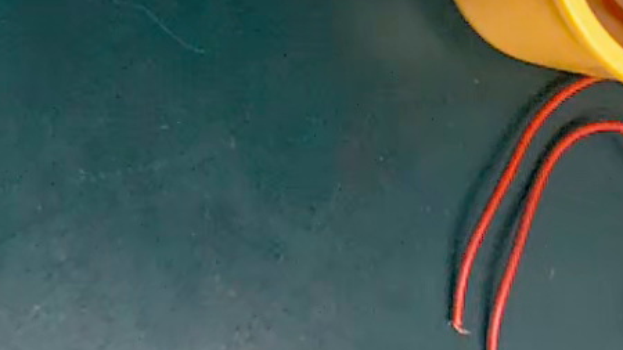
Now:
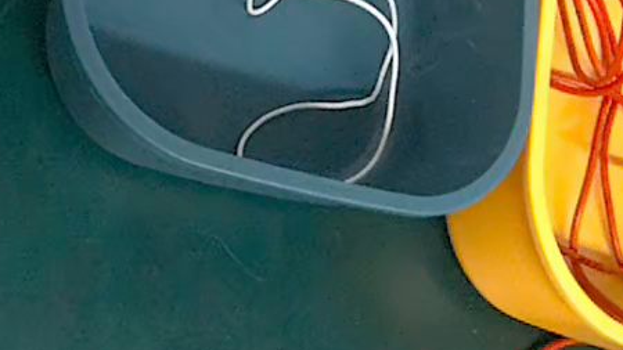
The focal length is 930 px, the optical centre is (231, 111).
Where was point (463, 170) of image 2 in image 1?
out of view
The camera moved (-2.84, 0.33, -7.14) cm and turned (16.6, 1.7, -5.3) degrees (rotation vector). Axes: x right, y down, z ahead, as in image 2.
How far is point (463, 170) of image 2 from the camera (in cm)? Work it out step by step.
In image 1: out of view, so can't triangulate
Depth by eye ≈ 31.3 cm
